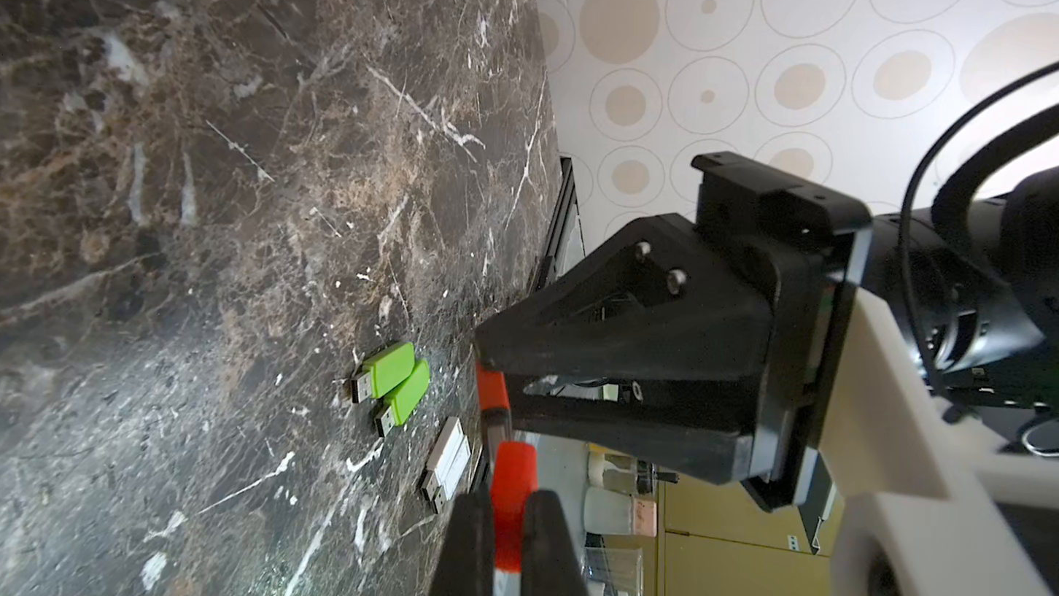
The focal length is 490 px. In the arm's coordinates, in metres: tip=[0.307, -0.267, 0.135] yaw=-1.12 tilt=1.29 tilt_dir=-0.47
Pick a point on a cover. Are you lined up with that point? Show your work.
Cover: at (511, 473)
Spot straight below the gripper: (87, 458)
Error right in the picture ≈ 0.001 m
Error up in the picture ≈ 0.009 m (as if seen from straight overhead; perspective puts the point's pixel below the landing spot)
Picture right, in the arm's axes = (cos(yaw), sin(yaw)) = (cos(-1.12), sin(-1.12)) = (0.436, -0.900)
Picture up, in the arm's axes = (-sin(yaw), cos(yaw)) = (0.900, 0.436)
Move = error right × picture right + error up × picture up = 0.001 × (0.436, -0.900) + 0.009 × (0.900, 0.436) = (0.009, 0.003) m
New position = tip + move = (0.307, -0.267) + (0.009, 0.003) = (0.316, -0.264) m
Distance to move = √(0.009² + 0.003²) = 0.009 m
Lined up (within 0.02 m)? 0.009 < 0.02, so yes
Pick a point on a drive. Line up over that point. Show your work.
Drive: at (448, 462)
Spot straight below the gripper: (87, 458)
Error right in the picture ≈ 0.224 m
Error up in the picture ≈ -0.054 m
Picture right, in the arm's axes = (cos(yaw), sin(yaw)) = (cos(-1.12), sin(-1.12)) = (0.436, -0.900)
Picture up, in the arm's axes = (-sin(yaw), cos(yaw)) = (0.900, 0.436)
Move = error right × picture right + error up × picture up = 0.224 × (0.436, -0.900) + (-0.054) × (0.900, 0.436) = (0.049, -0.225) m
New position = tip + move = (0.307, -0.267) + (0.049, -0.225) = (0.356, -0.492) m
Distance to move = √(0.049² + (-0.225)²) = 0.230 m
Lined up to begin with (within 0.02 m)? 0.230 ≥ 0.02, so no
